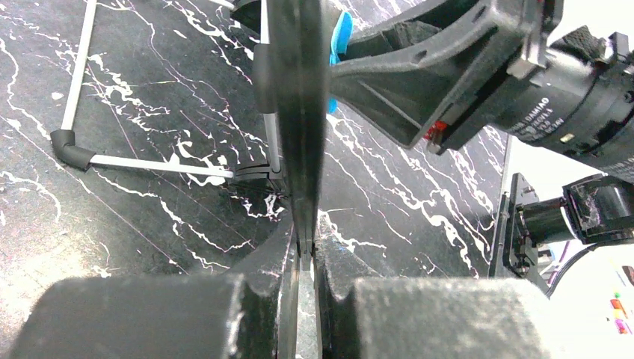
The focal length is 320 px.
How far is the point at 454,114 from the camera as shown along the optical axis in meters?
0.178

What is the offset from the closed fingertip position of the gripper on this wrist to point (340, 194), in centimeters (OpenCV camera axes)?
(2.8, -0.8, 14.2)

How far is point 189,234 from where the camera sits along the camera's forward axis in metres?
0.203

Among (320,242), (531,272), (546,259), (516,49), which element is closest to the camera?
(320,242)

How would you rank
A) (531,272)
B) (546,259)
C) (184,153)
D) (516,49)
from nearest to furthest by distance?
(516,49) < (184,153) < (531,272) < (546,259)

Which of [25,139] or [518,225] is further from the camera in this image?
[518,225]

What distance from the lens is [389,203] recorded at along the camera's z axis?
12.84 inches

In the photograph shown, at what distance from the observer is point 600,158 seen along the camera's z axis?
0.551ft

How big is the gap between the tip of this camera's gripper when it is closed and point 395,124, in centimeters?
9.7

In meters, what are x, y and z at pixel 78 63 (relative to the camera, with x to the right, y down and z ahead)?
(-0.144, -0.074, 0.198)

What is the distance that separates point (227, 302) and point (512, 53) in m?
0.148

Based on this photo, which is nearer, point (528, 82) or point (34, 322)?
point (34, 322)

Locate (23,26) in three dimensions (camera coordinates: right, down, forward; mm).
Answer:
(-168, -91, 187)

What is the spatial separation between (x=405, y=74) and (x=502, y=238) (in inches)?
14.42

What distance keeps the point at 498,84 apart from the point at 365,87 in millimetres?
75

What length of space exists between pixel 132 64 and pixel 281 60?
214 mm

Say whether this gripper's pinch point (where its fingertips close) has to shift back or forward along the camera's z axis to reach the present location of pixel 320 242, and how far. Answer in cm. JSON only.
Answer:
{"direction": "back", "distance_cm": 4.5}

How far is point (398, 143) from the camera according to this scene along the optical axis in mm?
209

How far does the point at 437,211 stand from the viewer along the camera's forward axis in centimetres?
37.1

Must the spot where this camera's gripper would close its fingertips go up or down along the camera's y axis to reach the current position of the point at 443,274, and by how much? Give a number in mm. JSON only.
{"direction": "down", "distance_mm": 79}

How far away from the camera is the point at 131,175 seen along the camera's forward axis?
0.195 metres

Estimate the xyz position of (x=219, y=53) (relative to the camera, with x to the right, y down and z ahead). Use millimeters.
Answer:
(-75, -106, 264)

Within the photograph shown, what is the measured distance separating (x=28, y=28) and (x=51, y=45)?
0.043 ft

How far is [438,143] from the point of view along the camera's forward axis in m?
0.196

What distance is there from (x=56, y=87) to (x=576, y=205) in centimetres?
54.3

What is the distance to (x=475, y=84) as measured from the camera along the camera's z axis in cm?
14.8

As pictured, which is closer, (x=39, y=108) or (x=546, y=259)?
(x=39, y=108)
